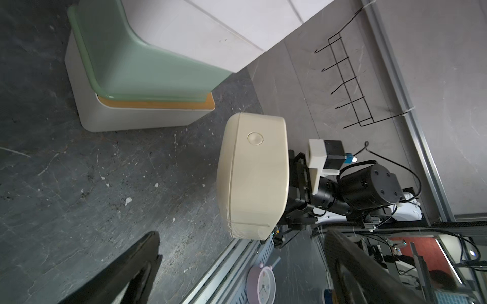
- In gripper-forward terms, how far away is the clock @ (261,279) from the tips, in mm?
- roughly 187 millimetres
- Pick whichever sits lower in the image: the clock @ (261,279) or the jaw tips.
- the clock @ (261,279)
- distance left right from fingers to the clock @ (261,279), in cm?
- right: 4.8 centimetres
